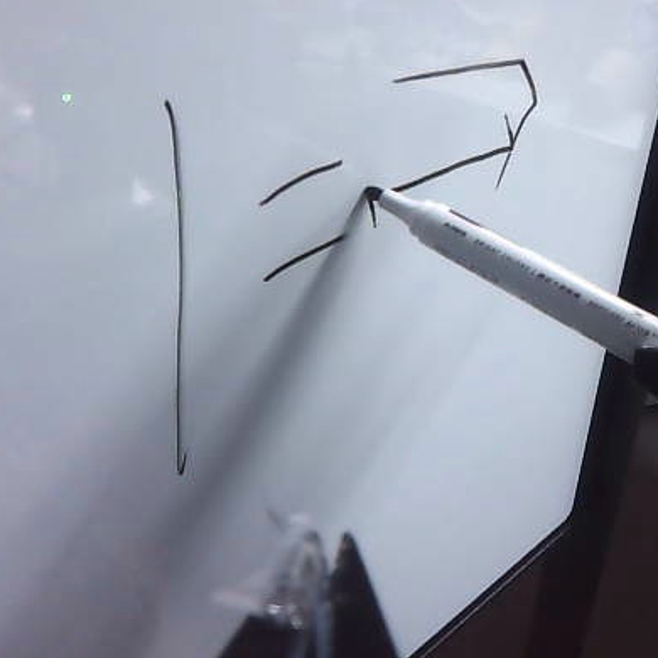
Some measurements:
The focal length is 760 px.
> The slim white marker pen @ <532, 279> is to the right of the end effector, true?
yep
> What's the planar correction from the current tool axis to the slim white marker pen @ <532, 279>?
right 48 mm and down 38 mm
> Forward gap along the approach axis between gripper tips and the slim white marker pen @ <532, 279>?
134 mm
